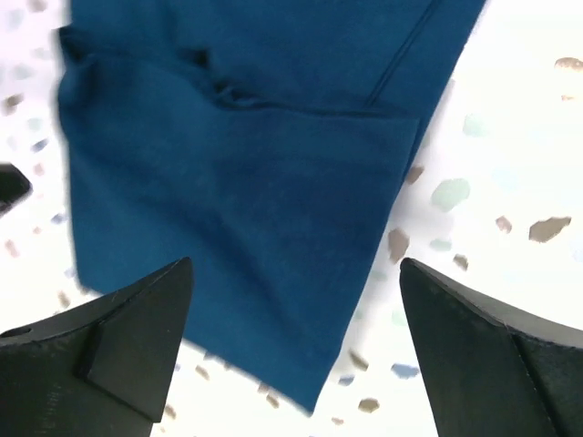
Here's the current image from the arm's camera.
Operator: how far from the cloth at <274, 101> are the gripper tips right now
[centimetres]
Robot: Approximately 8.6 cm.
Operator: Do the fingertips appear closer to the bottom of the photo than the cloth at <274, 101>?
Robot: Yes.
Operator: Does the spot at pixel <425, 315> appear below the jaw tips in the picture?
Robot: Yes.
